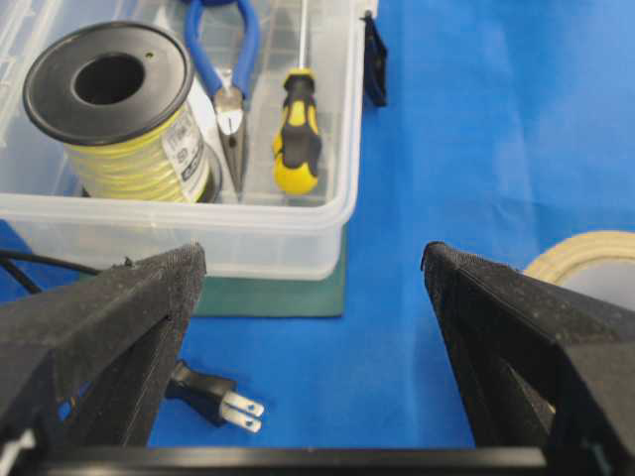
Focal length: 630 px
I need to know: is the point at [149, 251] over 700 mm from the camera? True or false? False
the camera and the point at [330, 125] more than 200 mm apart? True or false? True
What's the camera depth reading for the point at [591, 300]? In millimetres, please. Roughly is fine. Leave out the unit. 113
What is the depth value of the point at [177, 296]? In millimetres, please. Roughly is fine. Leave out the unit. 144
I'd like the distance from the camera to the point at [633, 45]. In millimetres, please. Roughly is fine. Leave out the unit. 438
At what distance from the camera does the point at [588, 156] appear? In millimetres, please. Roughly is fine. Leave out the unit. 387
